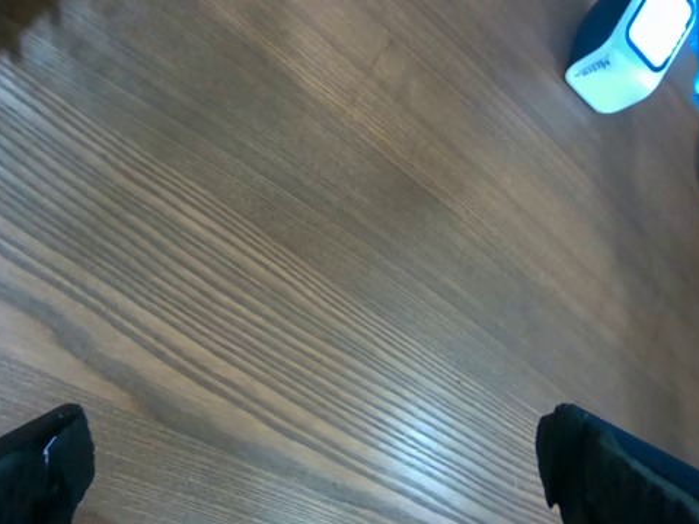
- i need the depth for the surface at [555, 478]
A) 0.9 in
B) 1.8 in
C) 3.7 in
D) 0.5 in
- C) 3.7 in
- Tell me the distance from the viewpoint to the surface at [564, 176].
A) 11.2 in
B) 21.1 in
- B) 21.1 in
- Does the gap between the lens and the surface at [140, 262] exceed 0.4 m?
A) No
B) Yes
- A) No
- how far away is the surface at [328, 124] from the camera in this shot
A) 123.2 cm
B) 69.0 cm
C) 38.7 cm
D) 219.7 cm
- C) 38.7 cm
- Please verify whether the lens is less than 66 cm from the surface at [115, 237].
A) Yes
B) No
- A) Yes
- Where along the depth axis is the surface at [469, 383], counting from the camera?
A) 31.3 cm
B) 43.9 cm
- B) 43.9 cm
